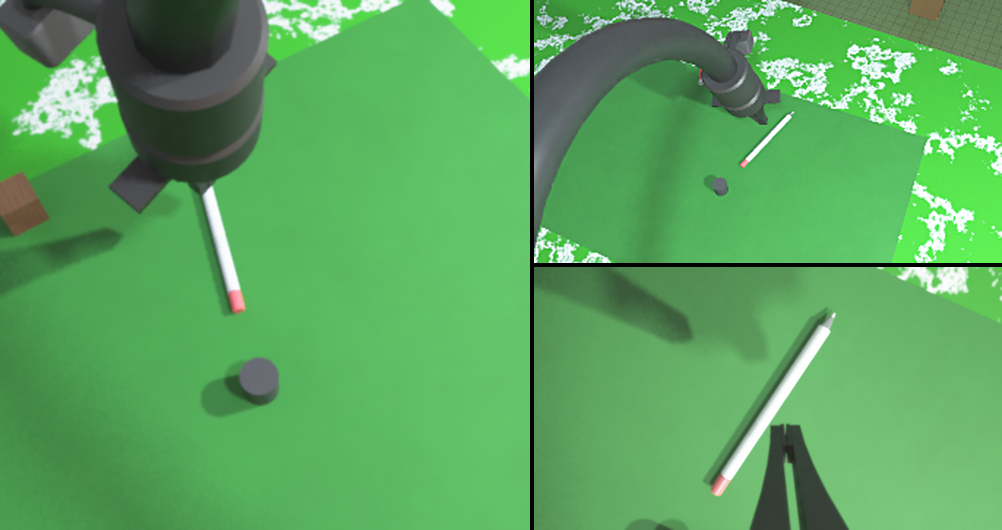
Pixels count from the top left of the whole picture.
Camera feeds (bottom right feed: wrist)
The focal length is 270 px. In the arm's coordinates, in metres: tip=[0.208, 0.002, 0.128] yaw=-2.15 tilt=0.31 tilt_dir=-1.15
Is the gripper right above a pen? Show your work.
Pen: at (772, 406)
Spot straight below the gripper: (766, 407)
Offset right in the image ≈ 0.004 m
Offset up in the image ≈ 0.001 m
Image right, in the arm's axes = (cos(yaw), sin(yaw)) = (cos(-2.15), sin(-2.15)) = (-0.547, -0.837)
Image up, in the arm's axes = (-sin(yaw), cos(yaw)) = (0.837, -0.547)
Move = offset right × image right + offset up × image up = 0.004 × (-0.547, -0.837) + 0.001 × (0.837, -0.547) = (-0.001, -0.004) m
Target = tip + move = (0.208, 0.002) + (-0.001, -0.004) = (0.207, -0.002) m
Distance to move = √((-0.001)² + (-0.004)²) = 0.004 m
Lined up (within 0.02 m)? 0.004 < 0.02, so yes
